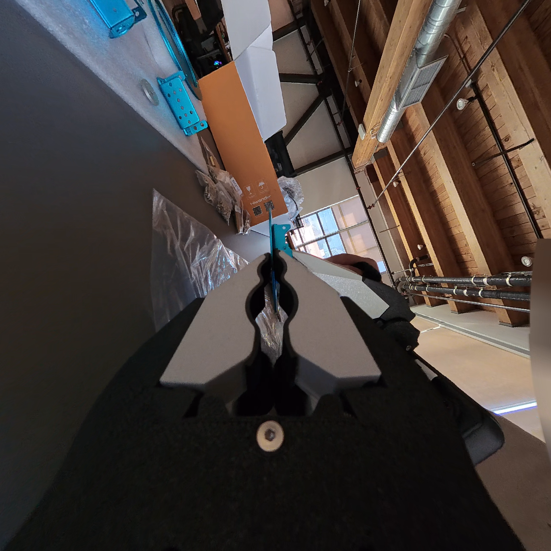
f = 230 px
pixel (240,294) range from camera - 96 mm
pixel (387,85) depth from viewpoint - 3566 mm
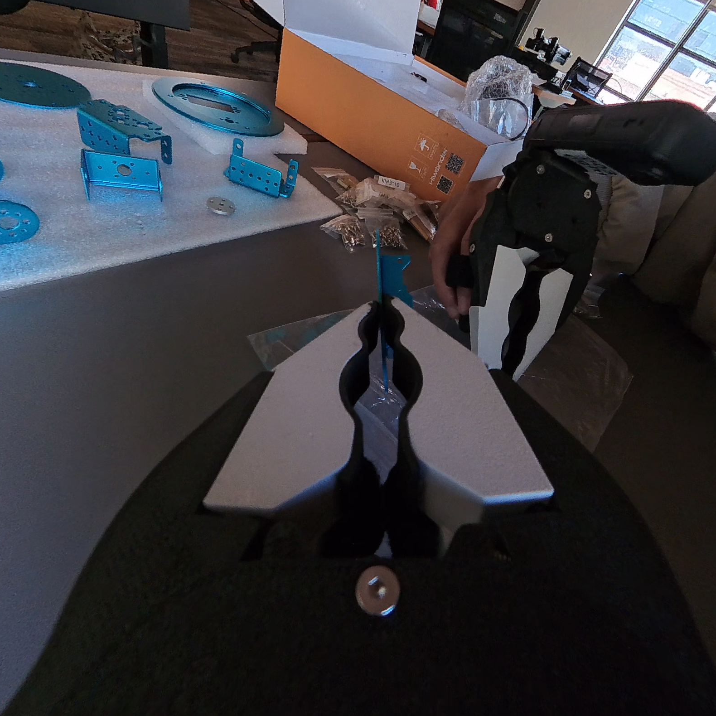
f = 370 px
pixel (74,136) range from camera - 290 mm
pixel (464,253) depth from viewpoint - 246 mm
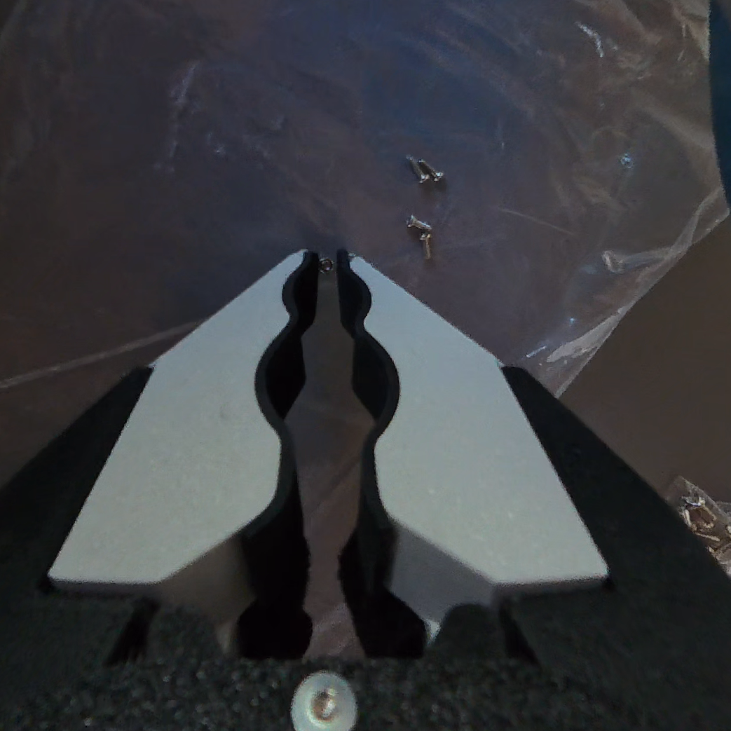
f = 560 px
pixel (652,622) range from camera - 64 mm
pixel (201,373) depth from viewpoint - 94 mm
